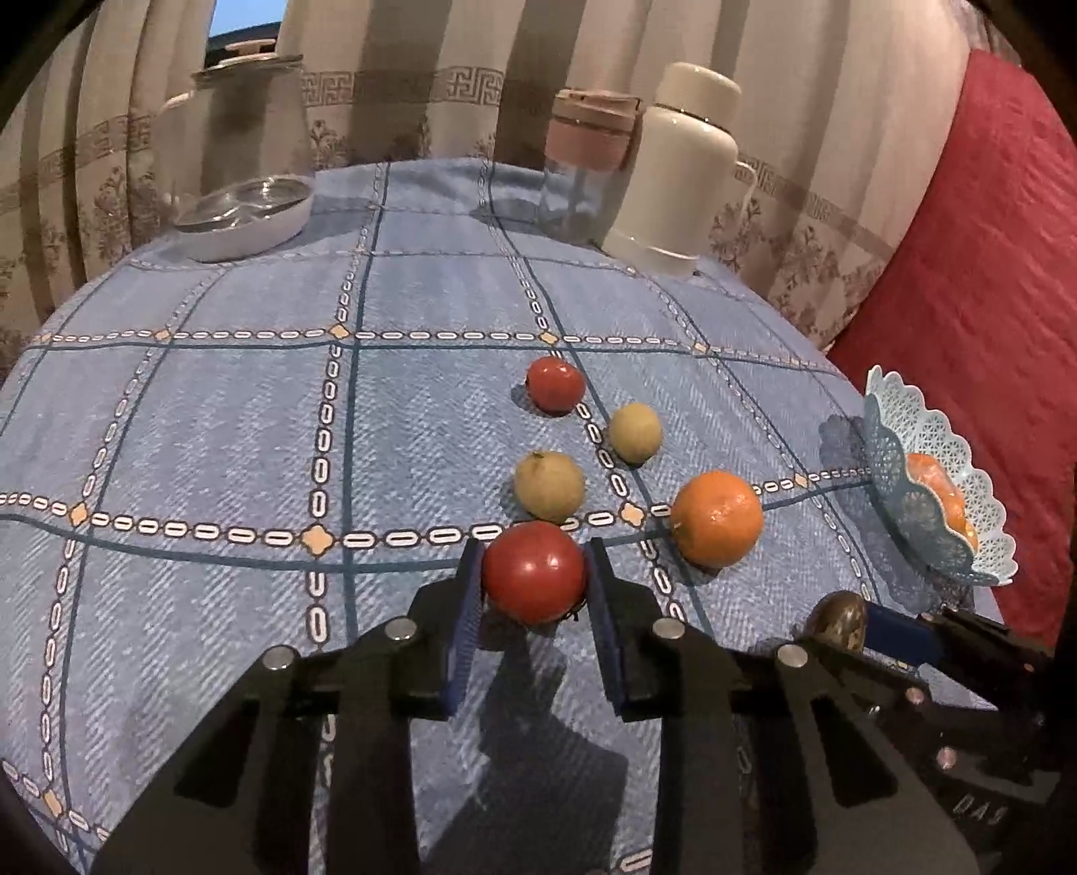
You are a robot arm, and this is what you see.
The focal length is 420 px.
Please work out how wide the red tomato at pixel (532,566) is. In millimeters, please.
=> For the red tomato at pixel (532,566), the width is 28 millimeters.
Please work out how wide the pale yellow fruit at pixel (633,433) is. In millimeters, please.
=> For the pale yellow fruit at pixel (633,433), the width is 26 millimeters.
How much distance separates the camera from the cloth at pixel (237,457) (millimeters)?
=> The z-distance from the camera to the cloth at pixel (237,457) is 143 millimeters.
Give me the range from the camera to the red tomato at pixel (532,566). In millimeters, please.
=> The z-distance from the camera to the red tomato at pixel (532,566) is 105 millimeters.
